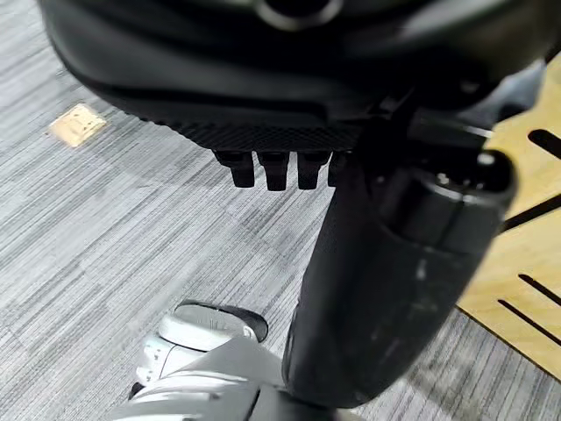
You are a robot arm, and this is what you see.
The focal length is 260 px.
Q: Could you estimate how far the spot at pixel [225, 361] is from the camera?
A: 125 mm.
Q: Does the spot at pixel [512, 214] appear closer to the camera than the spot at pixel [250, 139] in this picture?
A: No.
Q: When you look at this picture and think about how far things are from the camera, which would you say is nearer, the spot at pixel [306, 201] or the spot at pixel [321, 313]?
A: The spot at pixel [321, 313].
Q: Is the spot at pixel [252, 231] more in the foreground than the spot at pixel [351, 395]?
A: No.
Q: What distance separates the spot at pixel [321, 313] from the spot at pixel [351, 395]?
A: 29 mm.
